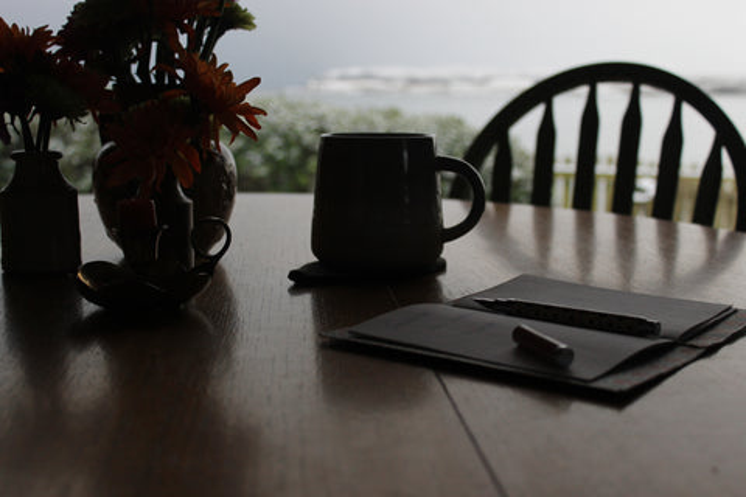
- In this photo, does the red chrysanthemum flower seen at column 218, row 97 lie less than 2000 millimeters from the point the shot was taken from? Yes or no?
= Yes
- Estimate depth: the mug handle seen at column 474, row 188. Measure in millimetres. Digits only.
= 960
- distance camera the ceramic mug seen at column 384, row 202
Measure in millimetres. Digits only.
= 917
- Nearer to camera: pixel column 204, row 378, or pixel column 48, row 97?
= pixel column 204, row 378
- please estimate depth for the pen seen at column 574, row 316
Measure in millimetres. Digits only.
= 802
